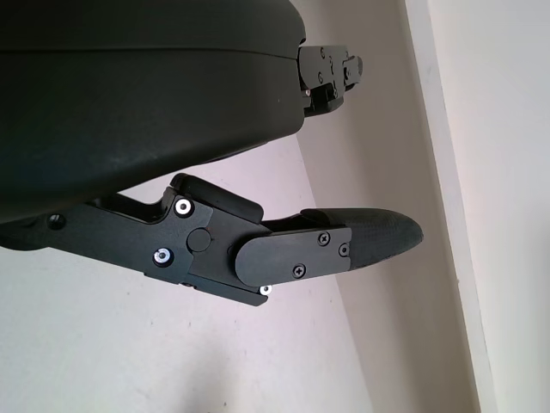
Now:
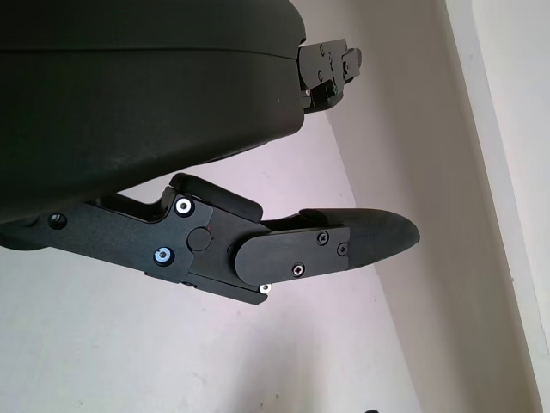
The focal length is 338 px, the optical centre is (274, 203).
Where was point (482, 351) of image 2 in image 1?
[429, 349]
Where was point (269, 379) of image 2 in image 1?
[217, 386]
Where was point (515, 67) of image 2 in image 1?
[468, 83]
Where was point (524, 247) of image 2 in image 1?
[470, 253]
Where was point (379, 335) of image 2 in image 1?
[333, 335]
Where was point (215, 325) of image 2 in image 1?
[161, 335]
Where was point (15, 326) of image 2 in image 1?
out of view
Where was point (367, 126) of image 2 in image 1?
[330, 129]
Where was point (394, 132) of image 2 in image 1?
[356, 138]
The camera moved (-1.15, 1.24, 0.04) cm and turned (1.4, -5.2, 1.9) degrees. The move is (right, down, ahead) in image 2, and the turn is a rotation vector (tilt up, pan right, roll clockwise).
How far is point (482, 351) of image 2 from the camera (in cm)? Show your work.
In image 1: (429, 349)
Lens distortion: small
Without the rotation = (429, 349) rotated by (-1.4, 5.2, -1.9) degrees = (475, 360)
Shift in y = 360 − 351 = 9 px, too small to triangulate
Estimated depth ≈ 47.7 cm
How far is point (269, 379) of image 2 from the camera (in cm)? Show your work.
In image 1: (217, 386)
Lens distortion: small
Without the rotation = (217, 386) rotated by (-1.4, 5.2, -1.9) degrees = (254, 396)
Shift in y = 396 − 379 = 17 px
Pixels from centre = 396 − 203 = 193 px
Depth = (focal length × move down − pixels from centre × move ahead) ÷ shift = (338 × 1.24 − 193 × 0.04) ÷ 17 = (419.12 − 7.72) ÷ 17 = 411.4 ÷ 17 = 24.2 cm
